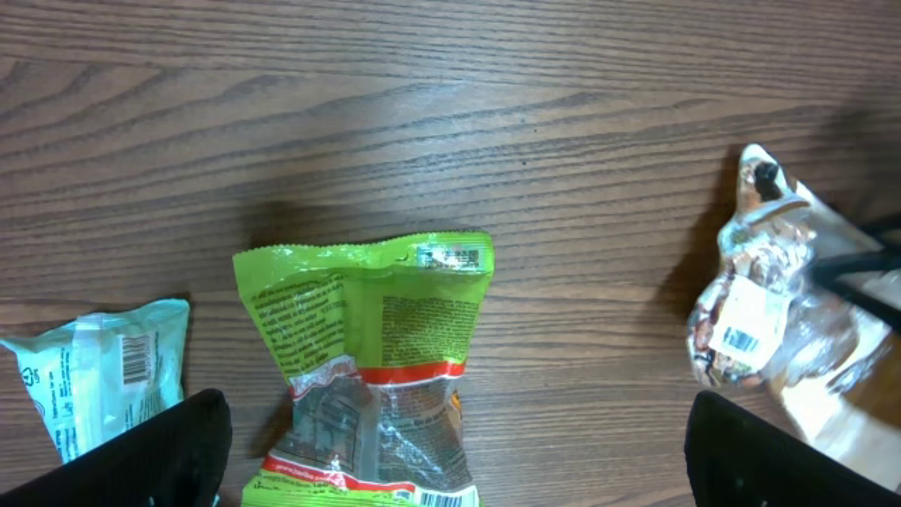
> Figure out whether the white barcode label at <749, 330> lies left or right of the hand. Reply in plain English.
Relative to my fingers, the white barcode label at <749, 330> is on my right.
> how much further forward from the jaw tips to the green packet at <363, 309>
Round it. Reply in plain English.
Measured along the approach axis, the fingertips are short of the green packet at <363, 309> by 5in.
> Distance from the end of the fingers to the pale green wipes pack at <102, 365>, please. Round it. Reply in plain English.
The gap from the gripper tips to the pale green wipes pack at <102, 365> is around 9in.
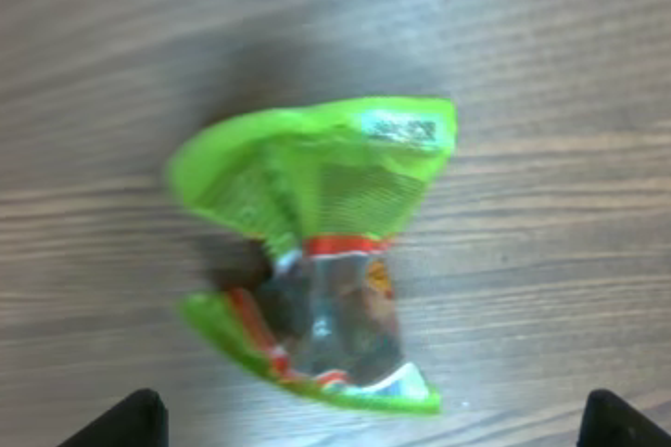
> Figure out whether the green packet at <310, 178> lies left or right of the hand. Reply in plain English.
Relative to my fingers, the green packet at <310, 178> is on my left.
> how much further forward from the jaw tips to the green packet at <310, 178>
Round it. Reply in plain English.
Measured along the approach axis, the fingertips are short of the green packet at <310, 178> by 7in.
